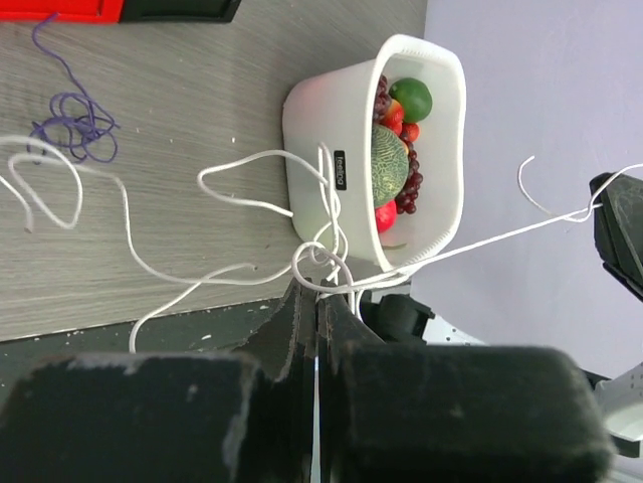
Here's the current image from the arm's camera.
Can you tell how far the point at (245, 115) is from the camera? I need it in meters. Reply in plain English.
I'd estimate 0.453 m.
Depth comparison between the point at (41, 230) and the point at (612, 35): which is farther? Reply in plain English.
My answer is the point at (612, 35).
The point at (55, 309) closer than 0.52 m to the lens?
Yep
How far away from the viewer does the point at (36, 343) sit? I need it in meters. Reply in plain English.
0.303 m.
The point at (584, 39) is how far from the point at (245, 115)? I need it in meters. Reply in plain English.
It's about 0.686 m.
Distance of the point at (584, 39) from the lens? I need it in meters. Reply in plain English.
Maybe 0.733 m.
